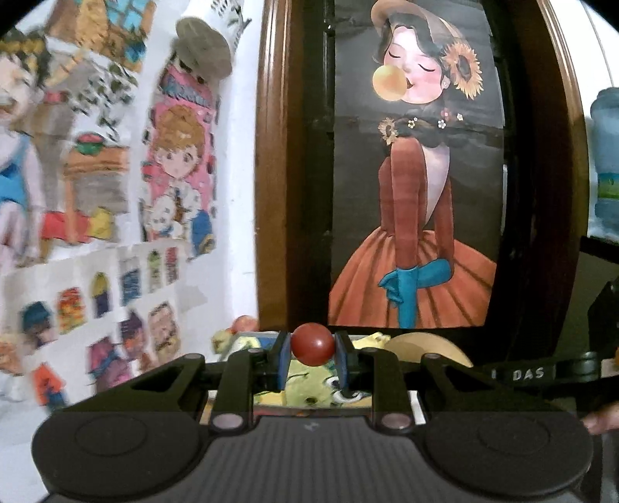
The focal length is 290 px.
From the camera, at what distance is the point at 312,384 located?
52.2cm

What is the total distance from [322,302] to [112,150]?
79.0 cm

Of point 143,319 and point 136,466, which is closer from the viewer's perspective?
point 136,466

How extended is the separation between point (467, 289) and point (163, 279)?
0.93 meters

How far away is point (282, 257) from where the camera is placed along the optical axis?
708 mm

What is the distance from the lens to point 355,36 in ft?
2.38

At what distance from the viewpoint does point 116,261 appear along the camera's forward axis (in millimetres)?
310

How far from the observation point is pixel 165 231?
16.95 inches

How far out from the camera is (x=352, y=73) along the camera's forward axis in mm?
764

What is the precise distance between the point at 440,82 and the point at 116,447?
1075mm

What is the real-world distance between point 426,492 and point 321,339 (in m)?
0.10

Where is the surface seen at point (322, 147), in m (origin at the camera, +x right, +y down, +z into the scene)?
(0.031, -0.378, 0.834)

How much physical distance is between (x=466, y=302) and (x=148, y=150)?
1024mm

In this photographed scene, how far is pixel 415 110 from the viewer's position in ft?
2.56

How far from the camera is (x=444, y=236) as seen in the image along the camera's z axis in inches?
34.21

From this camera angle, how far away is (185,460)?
1.69 inches

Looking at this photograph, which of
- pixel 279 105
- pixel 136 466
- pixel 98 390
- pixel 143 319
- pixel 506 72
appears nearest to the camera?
pixel 136 466

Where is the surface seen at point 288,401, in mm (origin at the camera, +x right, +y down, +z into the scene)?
(-41, 235, 471)

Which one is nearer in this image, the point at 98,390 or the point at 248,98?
the point at 98,390

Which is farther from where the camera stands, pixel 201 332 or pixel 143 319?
pixel 201 332

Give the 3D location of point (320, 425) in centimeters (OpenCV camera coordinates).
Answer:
(0.2, 3.5, 5.8)

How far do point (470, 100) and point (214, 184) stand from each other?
87.0cm

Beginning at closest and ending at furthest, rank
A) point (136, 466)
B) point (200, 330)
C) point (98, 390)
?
point (136, 466), point (98, 390), point (200, 330)
